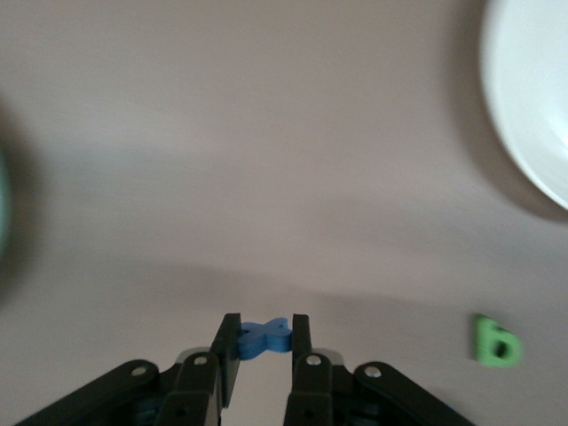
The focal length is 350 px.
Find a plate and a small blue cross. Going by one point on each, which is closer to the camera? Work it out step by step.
Plate: at (525, 33), depth: about 20.3 cm
Small blue cross: at (271, 336), depth: about 14.7 cm
Depths: 14.7 < 20.3
Closer to the camera: small blue cross
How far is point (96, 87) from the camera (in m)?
0.23
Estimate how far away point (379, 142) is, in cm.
22.0
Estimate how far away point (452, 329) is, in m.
0.23
